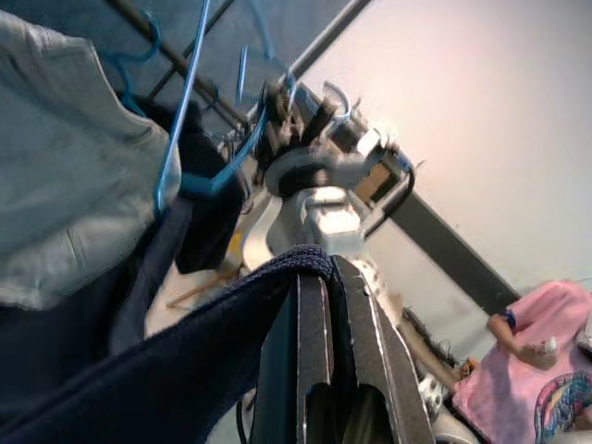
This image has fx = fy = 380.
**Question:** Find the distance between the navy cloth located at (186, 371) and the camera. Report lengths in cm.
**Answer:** 10.2 centimeters

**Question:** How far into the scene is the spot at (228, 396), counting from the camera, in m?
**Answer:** 0.113 meters

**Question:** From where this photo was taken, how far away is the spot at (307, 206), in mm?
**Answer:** 292 millimeters

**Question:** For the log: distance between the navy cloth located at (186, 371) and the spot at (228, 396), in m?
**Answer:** 0.018 meters

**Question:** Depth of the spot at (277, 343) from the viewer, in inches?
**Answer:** 2.8 inches

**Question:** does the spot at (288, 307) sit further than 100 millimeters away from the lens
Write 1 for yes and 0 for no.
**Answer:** 0

